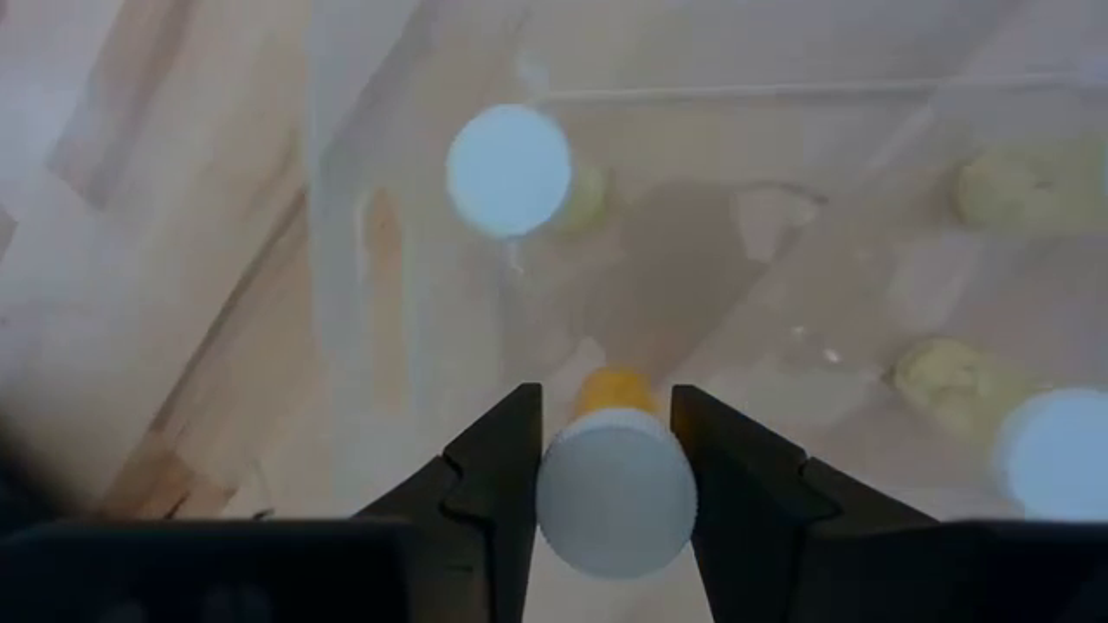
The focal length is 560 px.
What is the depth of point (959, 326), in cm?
16.7
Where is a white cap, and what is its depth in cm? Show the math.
Pixel: (617, 485)
Edge pixels: (617, 409), (617, 577)
Size in the image = 577 − 409 = 168 px
Physical size ≈ 2.8 cm
Depth = focal length × physical size ÷ size in the image = 560 × 2.8 ÷ 168 = 9.3 cm
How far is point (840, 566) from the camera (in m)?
0.051
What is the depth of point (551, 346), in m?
0.192
